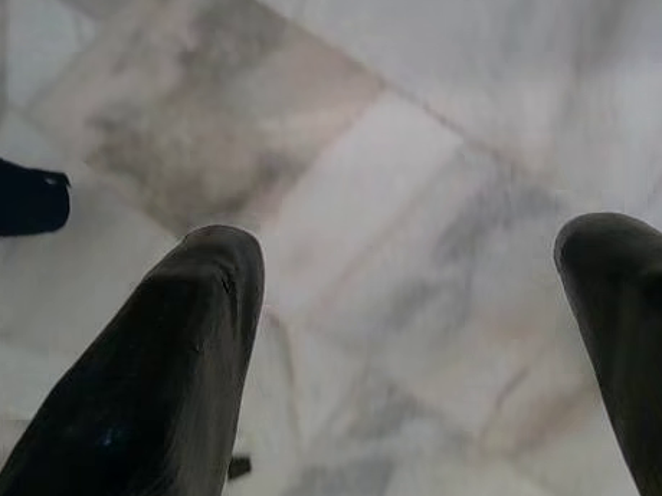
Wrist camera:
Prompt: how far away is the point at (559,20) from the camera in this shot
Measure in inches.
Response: 23.4 inches.

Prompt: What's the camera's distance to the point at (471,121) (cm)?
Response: 63.5 centimetres.

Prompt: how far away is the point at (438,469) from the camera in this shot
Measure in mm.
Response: 697 millimetres.

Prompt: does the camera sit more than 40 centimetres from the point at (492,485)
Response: Yes.

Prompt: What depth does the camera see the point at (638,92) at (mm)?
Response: 577 millimetres.

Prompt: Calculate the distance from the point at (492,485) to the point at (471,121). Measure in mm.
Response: 415 millimetres.

